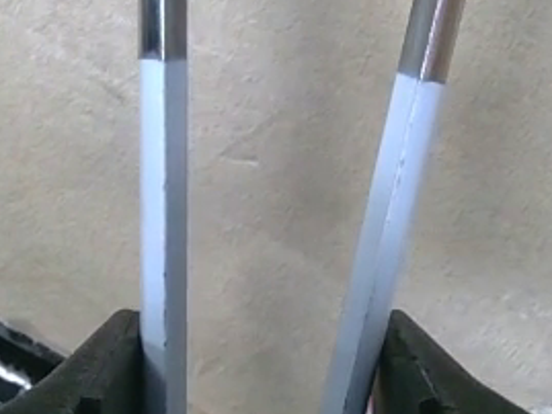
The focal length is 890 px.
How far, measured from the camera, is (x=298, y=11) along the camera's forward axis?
16.7 cm

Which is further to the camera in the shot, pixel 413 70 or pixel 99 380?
pixel 413 70

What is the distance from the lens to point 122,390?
11.1cm

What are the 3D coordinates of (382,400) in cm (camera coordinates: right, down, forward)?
(1.6, 2.8, 12.9)

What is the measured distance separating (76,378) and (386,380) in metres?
0.044

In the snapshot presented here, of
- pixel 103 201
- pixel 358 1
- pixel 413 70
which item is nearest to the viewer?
pixel 413 70

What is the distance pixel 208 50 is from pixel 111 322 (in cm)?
6.3

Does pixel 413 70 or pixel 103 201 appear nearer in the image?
pixel 413 70

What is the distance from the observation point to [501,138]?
0.167 meters

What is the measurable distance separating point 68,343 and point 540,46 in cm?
12.0

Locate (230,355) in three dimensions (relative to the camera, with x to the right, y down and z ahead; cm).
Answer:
(-1.0, 3.3, 19.5)

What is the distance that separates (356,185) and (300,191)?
11 millimetres

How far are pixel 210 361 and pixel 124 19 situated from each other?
0.249 feet

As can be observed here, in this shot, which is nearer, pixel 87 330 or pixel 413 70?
pixel 413 70

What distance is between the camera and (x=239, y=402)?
19.9 cm

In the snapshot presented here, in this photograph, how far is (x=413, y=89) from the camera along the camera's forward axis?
13.1cm

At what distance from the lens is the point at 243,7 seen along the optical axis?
0.169 m

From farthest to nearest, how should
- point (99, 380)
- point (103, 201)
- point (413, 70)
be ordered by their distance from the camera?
point (103, 201) → point (413, 70) → point (99, 380)

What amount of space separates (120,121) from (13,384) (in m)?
0.070

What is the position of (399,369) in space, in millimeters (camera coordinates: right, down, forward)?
(16, 21, 116)

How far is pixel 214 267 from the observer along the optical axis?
0.618 ft

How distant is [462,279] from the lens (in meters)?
0.178

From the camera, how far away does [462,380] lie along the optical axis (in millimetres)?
109
